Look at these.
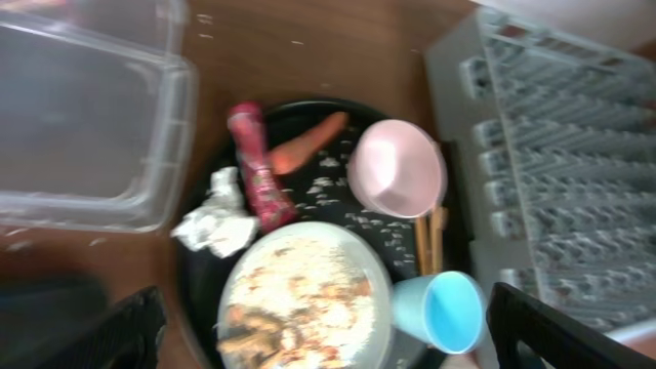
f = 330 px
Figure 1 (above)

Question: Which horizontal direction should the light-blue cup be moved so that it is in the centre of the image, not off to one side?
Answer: left

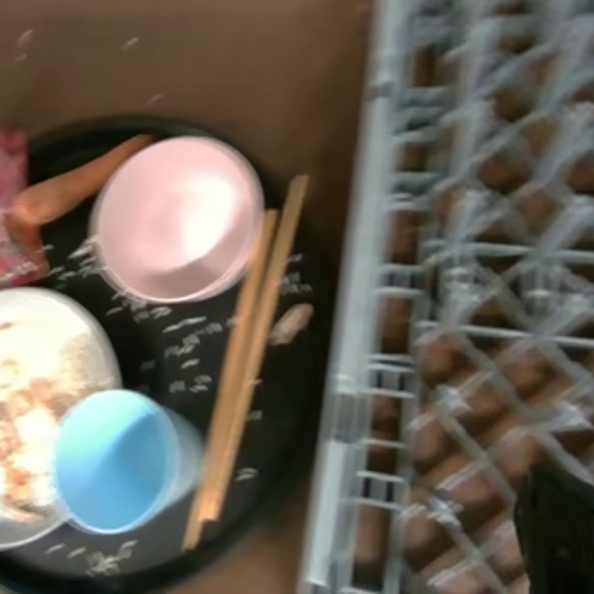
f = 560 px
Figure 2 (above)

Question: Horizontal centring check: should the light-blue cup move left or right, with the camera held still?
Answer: right

